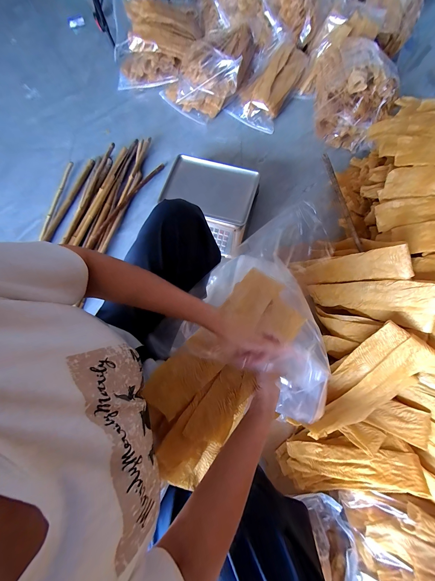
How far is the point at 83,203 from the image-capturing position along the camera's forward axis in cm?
90.6

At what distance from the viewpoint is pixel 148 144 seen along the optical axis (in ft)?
3.12

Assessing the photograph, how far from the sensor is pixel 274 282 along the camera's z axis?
1.592 feet

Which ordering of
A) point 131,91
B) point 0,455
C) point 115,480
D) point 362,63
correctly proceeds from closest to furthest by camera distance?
point 0,455 → point 115,480 → point 362,63 → point 131,91

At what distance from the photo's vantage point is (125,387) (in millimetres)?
263

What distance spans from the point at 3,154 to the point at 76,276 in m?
1.24

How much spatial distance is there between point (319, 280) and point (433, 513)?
59.0cm

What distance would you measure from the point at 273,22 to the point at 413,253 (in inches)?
42.44

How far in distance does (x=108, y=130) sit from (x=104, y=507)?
4.252 ft

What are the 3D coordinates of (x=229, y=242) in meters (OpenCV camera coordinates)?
(0.045, -0.176, 0.828)

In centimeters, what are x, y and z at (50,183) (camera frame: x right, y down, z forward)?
(-71.2, -45.5, 96.5)

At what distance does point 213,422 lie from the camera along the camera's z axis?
378mm

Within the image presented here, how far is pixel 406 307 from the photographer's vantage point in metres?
0.54

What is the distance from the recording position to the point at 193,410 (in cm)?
37.3

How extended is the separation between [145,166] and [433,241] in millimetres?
987

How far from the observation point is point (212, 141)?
40.47 inches

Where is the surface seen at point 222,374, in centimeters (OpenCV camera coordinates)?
(0.9, 15.2, 40.9)

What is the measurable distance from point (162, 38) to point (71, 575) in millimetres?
1501

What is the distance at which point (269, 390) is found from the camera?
38.9 cm

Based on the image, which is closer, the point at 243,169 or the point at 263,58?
the point at 243,169

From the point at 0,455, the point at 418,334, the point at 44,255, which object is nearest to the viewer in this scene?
the point at 0,455

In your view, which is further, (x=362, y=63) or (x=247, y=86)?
(x=247, y=86)

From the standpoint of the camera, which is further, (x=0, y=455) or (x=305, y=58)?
(x=305, y=58)
